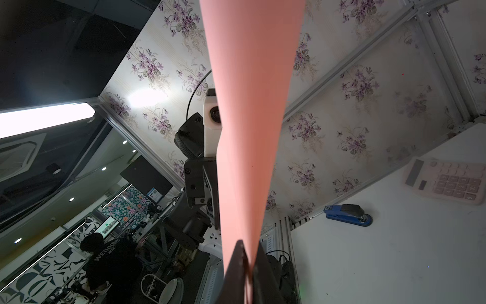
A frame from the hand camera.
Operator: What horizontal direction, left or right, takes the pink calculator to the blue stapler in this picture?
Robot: left
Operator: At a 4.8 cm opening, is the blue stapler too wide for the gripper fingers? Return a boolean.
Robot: true
